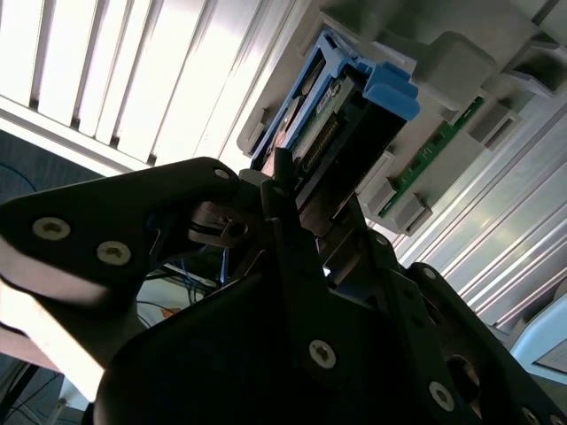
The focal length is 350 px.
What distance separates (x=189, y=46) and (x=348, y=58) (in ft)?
0.68

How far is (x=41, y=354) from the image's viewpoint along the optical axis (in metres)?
0.08

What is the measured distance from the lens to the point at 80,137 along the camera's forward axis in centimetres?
35.0

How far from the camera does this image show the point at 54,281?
6.5 cm

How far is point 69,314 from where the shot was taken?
0.07m

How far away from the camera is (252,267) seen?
0.335ft

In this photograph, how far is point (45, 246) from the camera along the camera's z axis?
65 mm

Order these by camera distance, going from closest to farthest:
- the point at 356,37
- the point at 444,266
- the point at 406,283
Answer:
the point at 406,283
the point at 356,37
the point at 444,266

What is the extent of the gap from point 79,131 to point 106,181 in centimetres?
31.5

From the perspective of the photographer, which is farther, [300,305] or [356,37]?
[356,37]

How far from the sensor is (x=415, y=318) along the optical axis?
8.9cm

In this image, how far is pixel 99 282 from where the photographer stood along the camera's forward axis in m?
0.07

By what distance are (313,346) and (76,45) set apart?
1.145ft

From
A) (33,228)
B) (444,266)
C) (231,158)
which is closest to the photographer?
(33,228)

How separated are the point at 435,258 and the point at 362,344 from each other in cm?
36.9

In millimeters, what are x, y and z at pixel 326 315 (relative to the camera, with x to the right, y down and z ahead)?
(10, 23, 78)

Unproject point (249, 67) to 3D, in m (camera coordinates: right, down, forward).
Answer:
(-0.030, -0.127, 0.310)

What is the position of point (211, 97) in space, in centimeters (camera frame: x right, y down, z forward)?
(-6.7, -10.5, 32.5)

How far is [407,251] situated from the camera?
40.7 cm

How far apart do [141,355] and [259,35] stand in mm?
294

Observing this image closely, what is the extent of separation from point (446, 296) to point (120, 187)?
103 millimetres

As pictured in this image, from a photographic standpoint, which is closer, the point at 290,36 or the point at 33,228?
the point at 33,228

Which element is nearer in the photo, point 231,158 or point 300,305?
point 300,305
